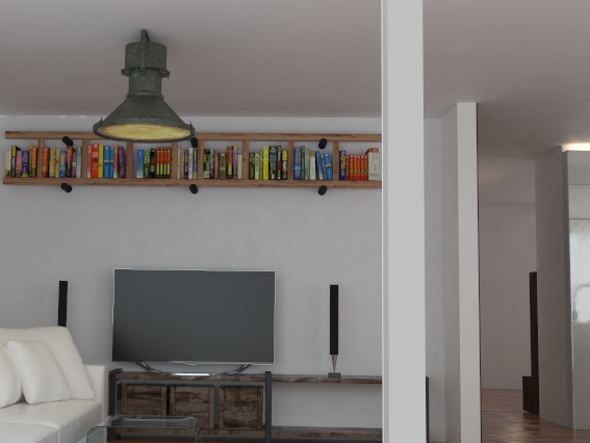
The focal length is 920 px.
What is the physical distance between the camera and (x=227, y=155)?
7.15 meters

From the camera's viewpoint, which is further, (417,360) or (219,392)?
(219,392)

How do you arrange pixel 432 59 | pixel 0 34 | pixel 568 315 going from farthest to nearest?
pixel 568 315 → pixel 432 59 → pixel 0 34

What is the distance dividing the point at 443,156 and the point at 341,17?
8.69ft

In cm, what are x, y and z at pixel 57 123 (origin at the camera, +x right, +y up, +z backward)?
(-190, 79, -726)

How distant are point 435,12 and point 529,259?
865 cm

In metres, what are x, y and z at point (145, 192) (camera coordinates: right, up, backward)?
(-1.19, 0.23, -7.24)

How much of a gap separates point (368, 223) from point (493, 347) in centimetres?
617

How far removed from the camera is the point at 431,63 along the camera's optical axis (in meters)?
5.83

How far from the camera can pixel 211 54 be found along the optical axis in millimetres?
5577

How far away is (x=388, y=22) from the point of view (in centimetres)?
232

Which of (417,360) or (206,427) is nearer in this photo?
(417,360)

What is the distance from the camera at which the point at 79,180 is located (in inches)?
279

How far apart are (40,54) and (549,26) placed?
296 centimetres

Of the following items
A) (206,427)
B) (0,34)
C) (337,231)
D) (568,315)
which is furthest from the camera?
(568,315)

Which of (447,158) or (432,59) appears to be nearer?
(432,59)

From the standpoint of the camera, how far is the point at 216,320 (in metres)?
6.97

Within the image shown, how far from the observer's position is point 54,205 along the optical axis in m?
7.20

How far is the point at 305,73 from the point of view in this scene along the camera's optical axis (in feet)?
19.8

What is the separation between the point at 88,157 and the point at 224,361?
6.21ft

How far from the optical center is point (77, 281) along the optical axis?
7.14 metres

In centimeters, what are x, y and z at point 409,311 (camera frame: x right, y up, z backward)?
(27, -22, -225)

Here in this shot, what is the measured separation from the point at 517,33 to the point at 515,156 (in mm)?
4052
